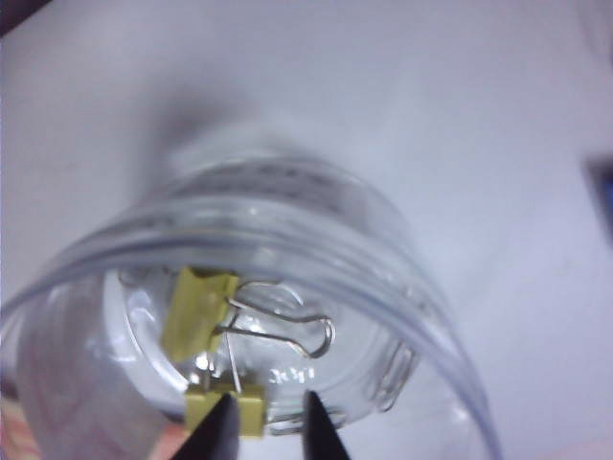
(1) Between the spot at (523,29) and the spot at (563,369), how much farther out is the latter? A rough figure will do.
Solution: 3 centimetres.
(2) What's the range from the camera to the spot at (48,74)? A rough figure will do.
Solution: 12 centimetres.
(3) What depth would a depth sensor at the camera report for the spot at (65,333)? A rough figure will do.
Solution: 13 centimetres.
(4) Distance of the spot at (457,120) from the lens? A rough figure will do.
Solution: 11 centimetres.
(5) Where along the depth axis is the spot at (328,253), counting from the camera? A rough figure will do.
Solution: 12 centimetres.
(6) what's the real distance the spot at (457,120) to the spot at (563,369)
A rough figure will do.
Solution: 9 centimetres.
